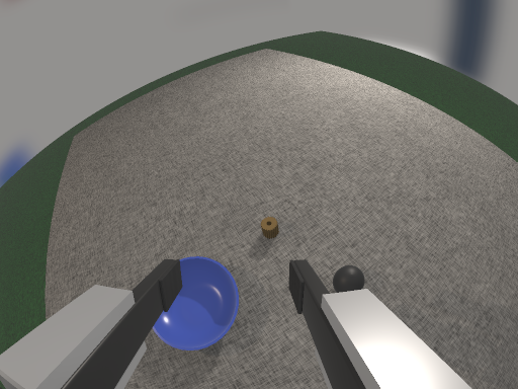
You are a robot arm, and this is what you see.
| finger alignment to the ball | Right by 11.9 centimetres / down by 5.5 centimetres. |
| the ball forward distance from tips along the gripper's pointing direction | 9.9 centimetres. |
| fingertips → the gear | 19.3 centimetres. |
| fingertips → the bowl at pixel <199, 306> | 18.8 centimetres. |
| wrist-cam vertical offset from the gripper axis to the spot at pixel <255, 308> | Down by 10.5 centimetres. |
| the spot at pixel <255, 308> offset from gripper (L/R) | Right by 1.5 centimetres. |
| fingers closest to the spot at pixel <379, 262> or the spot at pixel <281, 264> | The spot at pixel <281, 264>. |
